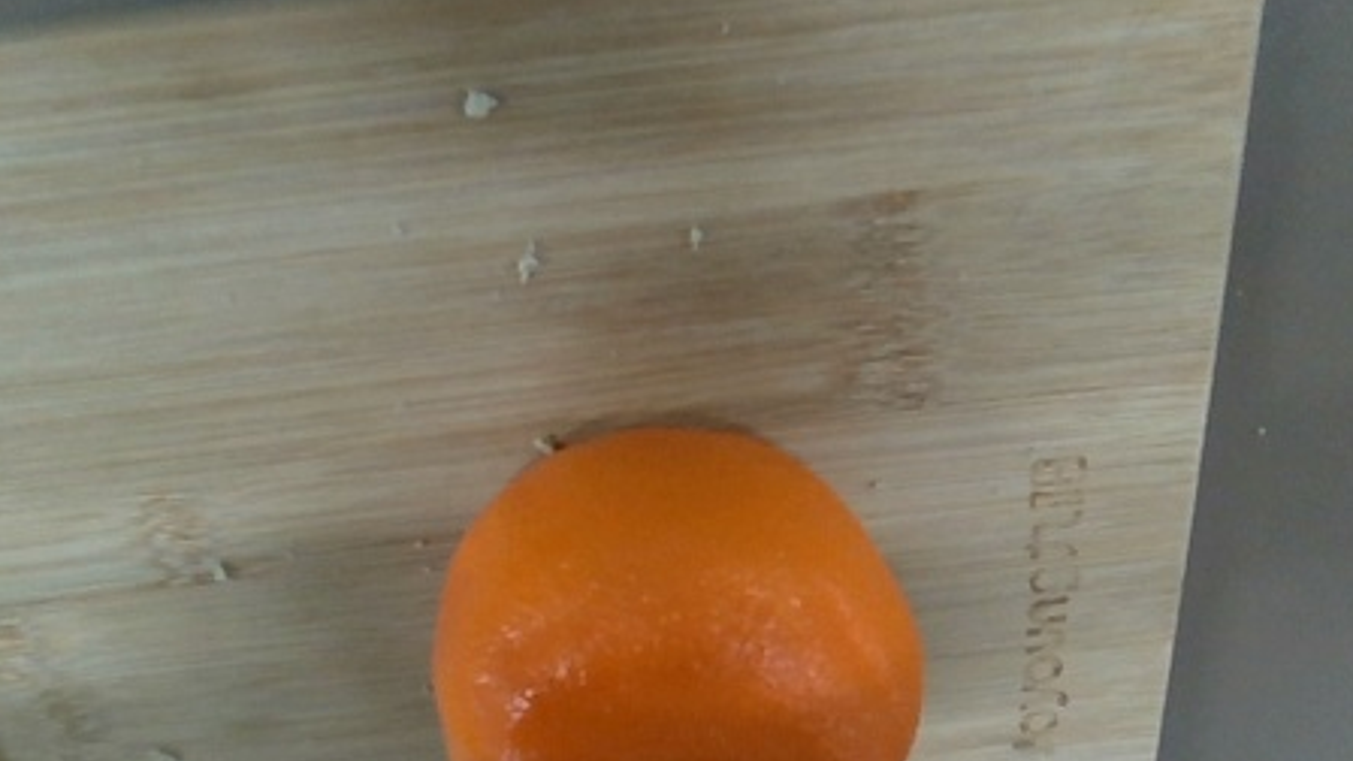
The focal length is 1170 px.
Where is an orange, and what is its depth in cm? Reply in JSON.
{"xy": [681, 668], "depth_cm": 15.5}
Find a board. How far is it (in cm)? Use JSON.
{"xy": [306, 231], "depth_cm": 17.5}
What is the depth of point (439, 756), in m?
0.227
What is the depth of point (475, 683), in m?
0.163
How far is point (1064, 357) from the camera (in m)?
0.193
